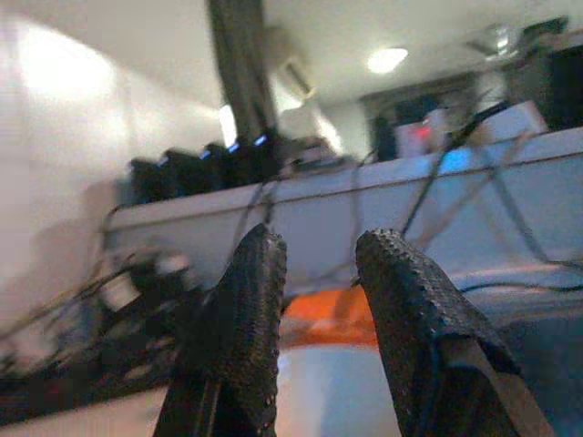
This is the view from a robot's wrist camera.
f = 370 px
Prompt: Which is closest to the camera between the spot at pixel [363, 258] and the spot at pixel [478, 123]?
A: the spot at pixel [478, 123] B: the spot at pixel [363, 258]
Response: B: the spot at pixel [363, 258]

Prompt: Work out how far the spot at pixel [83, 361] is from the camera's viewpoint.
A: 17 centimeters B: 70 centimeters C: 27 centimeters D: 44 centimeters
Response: D: 44 centimeters

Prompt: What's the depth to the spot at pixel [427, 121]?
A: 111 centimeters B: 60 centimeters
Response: B: 60 centimeters

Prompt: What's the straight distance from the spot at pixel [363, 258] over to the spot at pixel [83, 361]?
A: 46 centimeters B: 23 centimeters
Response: A: 46 centimeters

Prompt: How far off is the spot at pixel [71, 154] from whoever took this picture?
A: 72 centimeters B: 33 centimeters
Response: A: 72 centimeters

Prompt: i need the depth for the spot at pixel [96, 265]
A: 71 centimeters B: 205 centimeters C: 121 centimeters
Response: A: 71 centimeters

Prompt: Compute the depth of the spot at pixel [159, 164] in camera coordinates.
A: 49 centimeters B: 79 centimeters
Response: B: 79 centimeters

